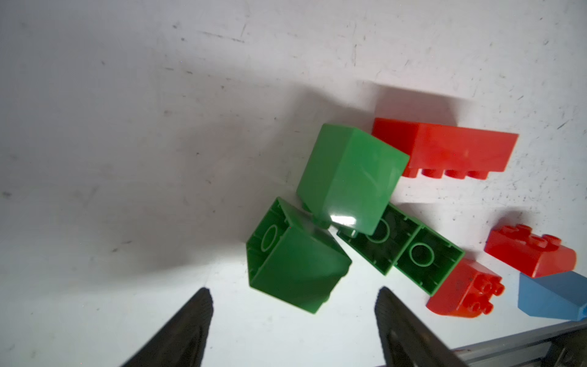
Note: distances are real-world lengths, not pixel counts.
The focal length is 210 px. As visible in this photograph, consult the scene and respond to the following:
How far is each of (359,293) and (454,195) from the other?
9.5 centimetres

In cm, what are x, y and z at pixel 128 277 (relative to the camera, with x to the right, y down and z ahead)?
(-8.4, 4.7, 10.5)

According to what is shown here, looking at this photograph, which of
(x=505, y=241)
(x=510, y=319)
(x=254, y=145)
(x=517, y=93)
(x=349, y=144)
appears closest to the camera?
(x=349, y=144)

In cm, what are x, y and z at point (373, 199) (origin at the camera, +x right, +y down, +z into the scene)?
(3.6, 0.9, 9.2)

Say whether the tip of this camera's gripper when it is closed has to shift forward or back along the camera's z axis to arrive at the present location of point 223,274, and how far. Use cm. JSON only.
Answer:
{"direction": "forward", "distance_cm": 2.5}

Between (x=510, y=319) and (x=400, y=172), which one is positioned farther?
(x=510, y=319)

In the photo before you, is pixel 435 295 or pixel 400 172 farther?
pixel 435 295

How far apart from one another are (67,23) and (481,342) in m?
0.380

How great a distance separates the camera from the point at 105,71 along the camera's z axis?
0.269 feet

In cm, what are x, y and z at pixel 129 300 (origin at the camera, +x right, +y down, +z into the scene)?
(-8.6, 6.0, 10.9)

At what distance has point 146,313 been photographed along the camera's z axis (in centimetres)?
11.3

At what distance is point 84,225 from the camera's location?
0.309 feet

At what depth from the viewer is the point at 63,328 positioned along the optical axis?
0.104 m

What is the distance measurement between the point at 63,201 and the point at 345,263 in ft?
0.417

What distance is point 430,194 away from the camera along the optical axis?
0.468 feet

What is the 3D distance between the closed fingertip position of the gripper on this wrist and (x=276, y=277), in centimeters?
1.4

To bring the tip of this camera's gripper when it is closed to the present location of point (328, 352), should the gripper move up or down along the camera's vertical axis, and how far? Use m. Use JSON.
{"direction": "down", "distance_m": 0.074}

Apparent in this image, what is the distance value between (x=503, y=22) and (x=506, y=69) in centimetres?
2.6

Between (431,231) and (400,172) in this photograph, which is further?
(431,231)

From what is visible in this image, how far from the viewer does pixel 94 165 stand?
8.9 cm

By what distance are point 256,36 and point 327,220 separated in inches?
3.24

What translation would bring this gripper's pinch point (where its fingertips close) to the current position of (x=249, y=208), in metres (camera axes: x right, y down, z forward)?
(-0.023, -0.036, 0.018)

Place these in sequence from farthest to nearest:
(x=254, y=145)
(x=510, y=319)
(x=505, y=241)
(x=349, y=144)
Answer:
(x=510, y=319) → (x=505, y=241) → (x=254, y=145) → (x=349, y=144)

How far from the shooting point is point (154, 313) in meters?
0.114

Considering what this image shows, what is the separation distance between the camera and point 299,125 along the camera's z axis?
0.107 m

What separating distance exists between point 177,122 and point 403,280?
0.594 ft

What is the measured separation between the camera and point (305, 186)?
0.108 meters
